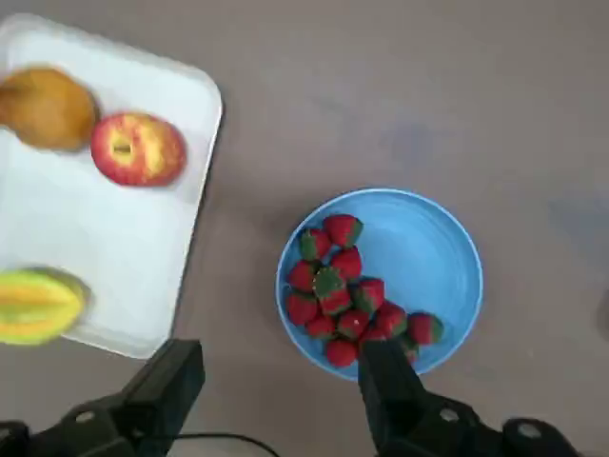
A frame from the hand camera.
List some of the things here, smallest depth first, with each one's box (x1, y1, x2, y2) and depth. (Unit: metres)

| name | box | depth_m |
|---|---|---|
| brown pear | [0, 67, 97, 151] | 0.304 |
| red apple | [91, 112, 187, 186] | 0.306 |
| red strawberry | [313, 267, 346, 302] | 0.329 |
| red strawberry | [299, 228, 331, 261] | 0.341 |
| red strawberry | [324, 214, 363, 248] | 0.342 |
| red strawberry | [330, 247, 363, 281] | 0.348 |
| red strawberry | [353, 279, 384, 313] | 0.348 |
| yellow green star fruit | [0, 270, 88, 346] | 0.348 |
| red strawberry | [287, 260, 320, 292] | 0.350 |
| red strawberry | [320, 288, 351, 315] | 0.354 |
| red strawberry | [376, 300, 407, 338] | 0.354 |
| red strawberry | [286, 291, 318, 326] | 0.357 |
| red strawberry | [358, 326, 387, 350] | 0.358 |
| red strawberry | [338, 309, 369, 340] | 0.358 |
| red strawberry | [408, 312, 443, 346] | 0.360 |
| red strawberry | [306, 315, 336, 340] | 0.361 |
| red strawberry | [325, 339, 357, 368] | 0.364 |
| red strawberry | [400, 334, 420, 365] | 0.365 |
| blue plate | [275, 189, 483, 381] | 0.369 |
| white tray | [0, 14, 222, 358] | 0.385 |

